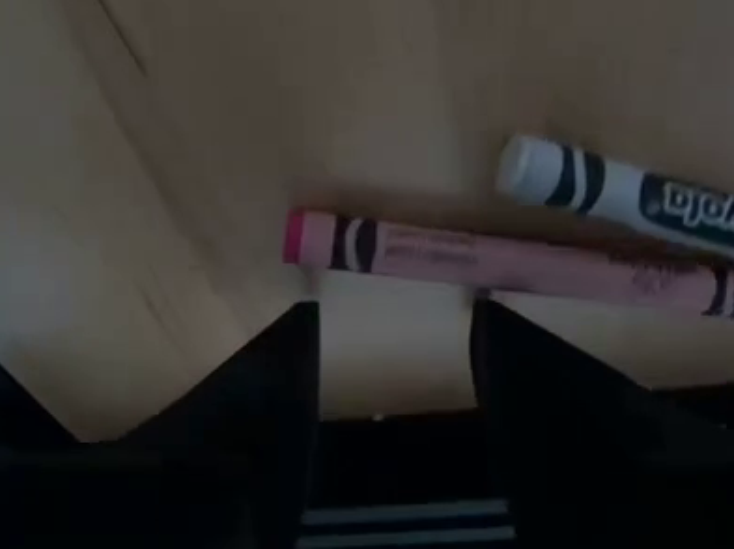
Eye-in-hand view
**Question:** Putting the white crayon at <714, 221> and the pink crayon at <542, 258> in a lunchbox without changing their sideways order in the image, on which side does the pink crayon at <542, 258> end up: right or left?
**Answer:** left

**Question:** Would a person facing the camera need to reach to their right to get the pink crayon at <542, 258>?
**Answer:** no

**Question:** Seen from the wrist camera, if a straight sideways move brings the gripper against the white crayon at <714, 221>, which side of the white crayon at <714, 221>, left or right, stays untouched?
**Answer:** right

